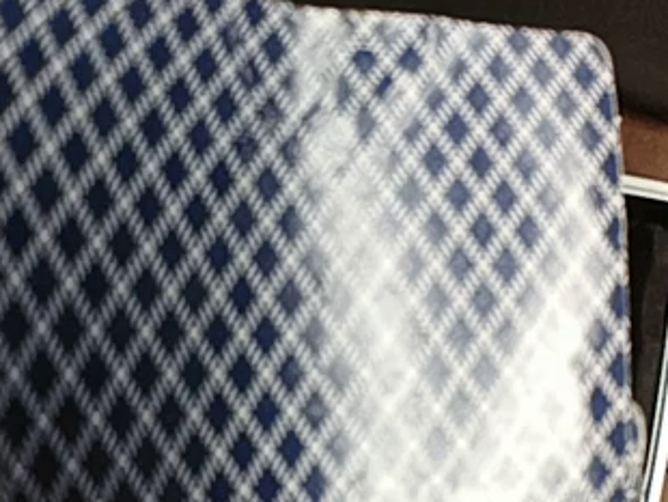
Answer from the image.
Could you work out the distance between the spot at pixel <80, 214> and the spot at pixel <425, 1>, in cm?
20
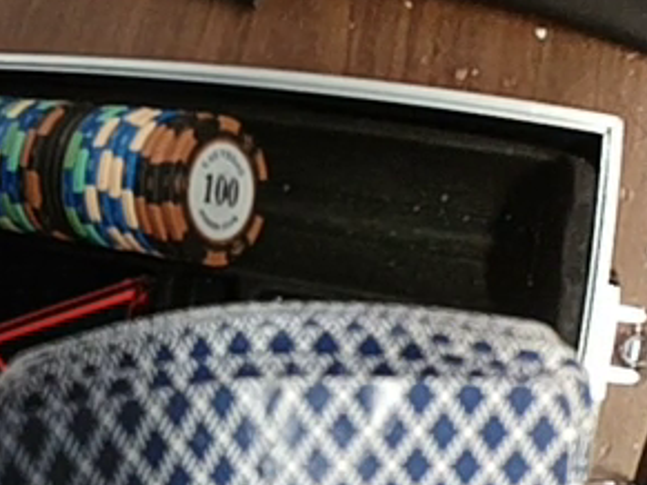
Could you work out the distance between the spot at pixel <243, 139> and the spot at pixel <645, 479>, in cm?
15
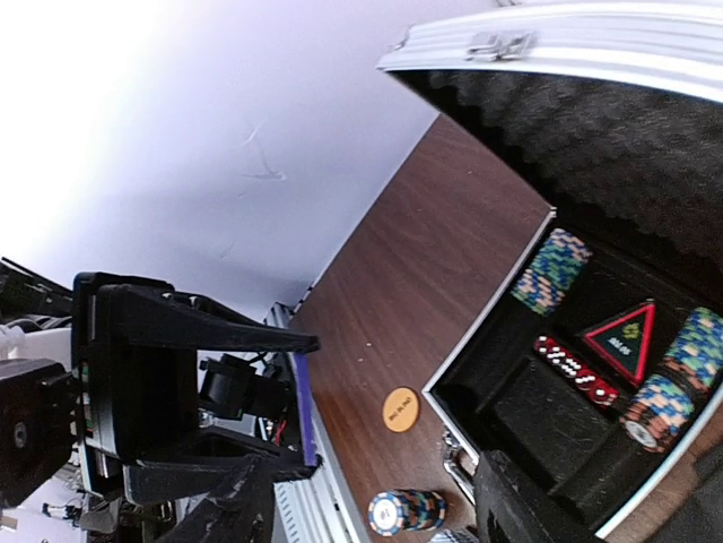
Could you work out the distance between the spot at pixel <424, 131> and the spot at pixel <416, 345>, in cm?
40
